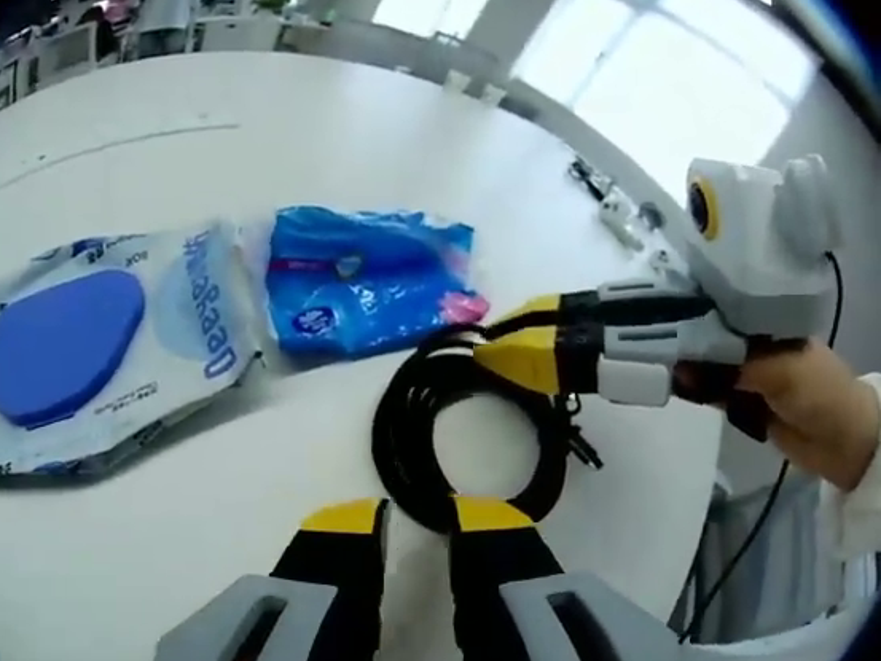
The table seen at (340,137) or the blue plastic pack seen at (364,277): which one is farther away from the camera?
The table.
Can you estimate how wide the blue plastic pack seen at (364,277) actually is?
2.9 inches.
